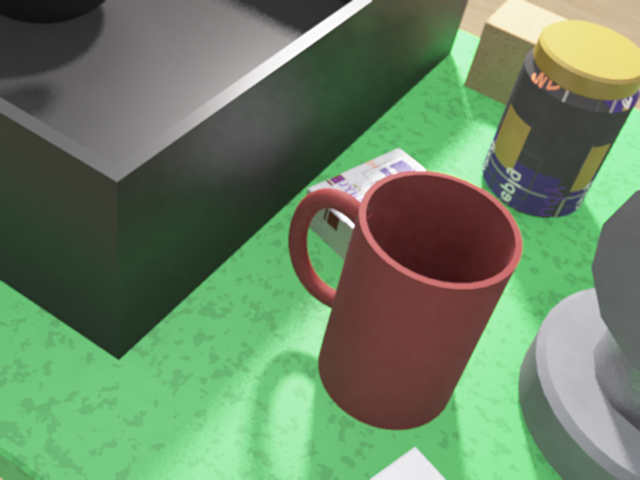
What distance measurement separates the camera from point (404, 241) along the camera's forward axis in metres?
0.41

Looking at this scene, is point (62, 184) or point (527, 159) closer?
point (62, 184)

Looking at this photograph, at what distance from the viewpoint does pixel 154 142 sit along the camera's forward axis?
1.123 feet

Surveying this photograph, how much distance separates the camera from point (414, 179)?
37.8cm

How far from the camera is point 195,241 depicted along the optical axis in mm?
414

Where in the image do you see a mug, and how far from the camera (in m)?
(397,312), 0.345 m

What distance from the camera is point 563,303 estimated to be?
0.44 m

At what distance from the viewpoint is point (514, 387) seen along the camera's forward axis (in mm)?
436

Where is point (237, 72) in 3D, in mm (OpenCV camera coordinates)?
(-60, -123, 593)

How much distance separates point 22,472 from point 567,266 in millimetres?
336

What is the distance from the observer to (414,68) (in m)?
0.60

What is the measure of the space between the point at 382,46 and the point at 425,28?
75mm

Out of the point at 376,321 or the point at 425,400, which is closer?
the point at 376,321

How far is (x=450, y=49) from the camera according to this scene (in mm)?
662

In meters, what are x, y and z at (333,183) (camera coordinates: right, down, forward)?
(0.008, -0.034, 0.486)

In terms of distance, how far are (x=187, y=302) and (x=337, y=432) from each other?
0.357 ft

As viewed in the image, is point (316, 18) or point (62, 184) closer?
point (62, 184)

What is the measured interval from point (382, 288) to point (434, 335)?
0.03 meters
